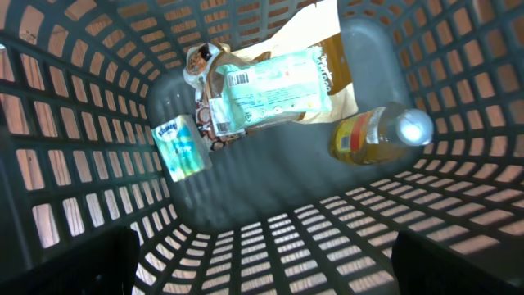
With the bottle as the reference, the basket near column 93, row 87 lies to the left in the picture.
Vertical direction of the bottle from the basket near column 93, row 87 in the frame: down
